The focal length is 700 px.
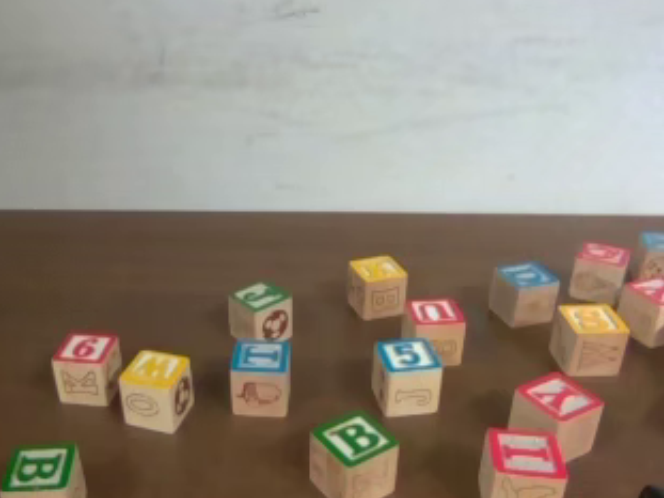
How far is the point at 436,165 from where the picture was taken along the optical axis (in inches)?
24.21

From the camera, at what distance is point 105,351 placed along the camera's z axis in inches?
14.87

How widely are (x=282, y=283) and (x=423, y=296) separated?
10.2 centimetres

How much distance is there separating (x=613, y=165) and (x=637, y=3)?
0.127 meters

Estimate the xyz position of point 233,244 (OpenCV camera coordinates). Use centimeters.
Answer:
(-8.3, -0.3, 57.6)

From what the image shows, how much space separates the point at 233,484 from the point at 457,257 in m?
0.289

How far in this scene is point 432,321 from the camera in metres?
0.415

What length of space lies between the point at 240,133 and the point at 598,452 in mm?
379

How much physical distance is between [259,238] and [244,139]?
8.8 centimetres

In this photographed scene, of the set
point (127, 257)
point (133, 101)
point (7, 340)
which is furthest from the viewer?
point (133, 101)

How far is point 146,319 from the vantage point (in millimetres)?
466

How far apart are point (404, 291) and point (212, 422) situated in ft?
0.536

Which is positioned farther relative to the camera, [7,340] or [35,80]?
[35,80]

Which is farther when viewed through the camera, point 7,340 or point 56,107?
point 56,107

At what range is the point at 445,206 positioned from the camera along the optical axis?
0.633 m

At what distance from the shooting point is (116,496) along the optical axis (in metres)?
0.320

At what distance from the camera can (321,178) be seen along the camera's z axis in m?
0.621

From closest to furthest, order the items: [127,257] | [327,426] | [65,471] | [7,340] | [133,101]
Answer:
[65,471] → [327,426] → [7,340] → [127,257] → [133,101]

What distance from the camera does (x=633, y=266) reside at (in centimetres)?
54.1

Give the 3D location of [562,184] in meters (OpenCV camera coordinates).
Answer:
(0.193, -0.053, 0.624)

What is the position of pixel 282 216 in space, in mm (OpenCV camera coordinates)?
(-46, -28, 628)

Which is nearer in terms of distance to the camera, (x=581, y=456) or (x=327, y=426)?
(x=327, y=426)

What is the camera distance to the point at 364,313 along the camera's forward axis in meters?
0.469
